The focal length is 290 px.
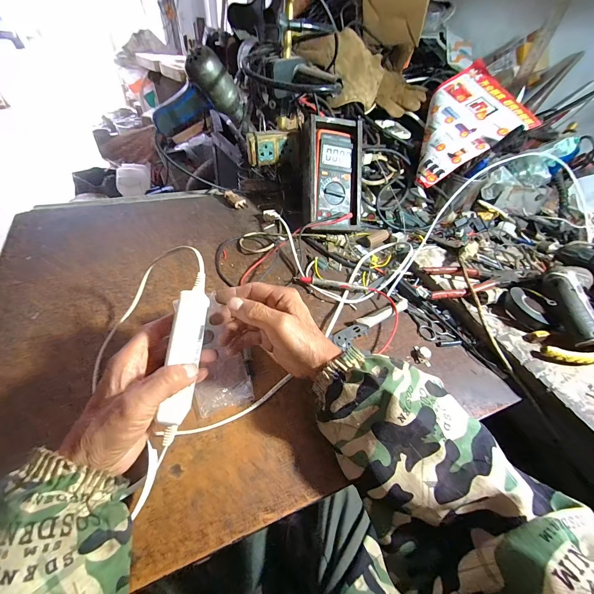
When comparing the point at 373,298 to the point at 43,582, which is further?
the point at 373,298

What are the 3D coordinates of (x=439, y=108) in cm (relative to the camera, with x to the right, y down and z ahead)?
(32.5, -43.1, 65.7)

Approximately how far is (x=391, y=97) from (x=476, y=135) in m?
0.235

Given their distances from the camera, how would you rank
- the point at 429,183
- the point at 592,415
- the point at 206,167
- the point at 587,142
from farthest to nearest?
the point at 206,167 > the point at 587,142 > the point at 429,183 > the point at 592,415

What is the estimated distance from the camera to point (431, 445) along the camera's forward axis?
0.886 feet

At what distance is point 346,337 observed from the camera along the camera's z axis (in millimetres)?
419

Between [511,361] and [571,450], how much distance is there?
118 mm

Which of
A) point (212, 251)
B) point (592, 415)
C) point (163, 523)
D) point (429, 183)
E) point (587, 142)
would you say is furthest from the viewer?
point (587, 142)

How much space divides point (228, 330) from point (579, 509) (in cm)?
37.6

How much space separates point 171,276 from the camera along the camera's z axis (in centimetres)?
46.4

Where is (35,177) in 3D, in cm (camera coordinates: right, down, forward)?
(-188.5, -86.1, 207.4)

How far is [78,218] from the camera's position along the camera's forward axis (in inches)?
20.48

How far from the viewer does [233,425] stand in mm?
325

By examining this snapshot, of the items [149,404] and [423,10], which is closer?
[149,404]

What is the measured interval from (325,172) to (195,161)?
4.888 ft

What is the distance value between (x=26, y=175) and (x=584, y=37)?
3.003 metres

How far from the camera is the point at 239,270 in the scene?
1.620 feet

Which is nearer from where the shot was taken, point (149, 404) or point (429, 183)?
point (149, 404)

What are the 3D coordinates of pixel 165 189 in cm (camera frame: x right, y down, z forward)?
(-82.1, -67.3, 179.2)

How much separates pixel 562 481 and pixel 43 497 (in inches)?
21.38

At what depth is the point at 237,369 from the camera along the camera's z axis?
0.368m

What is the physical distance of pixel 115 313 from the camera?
40.3 centimetres

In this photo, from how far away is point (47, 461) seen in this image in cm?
21.0
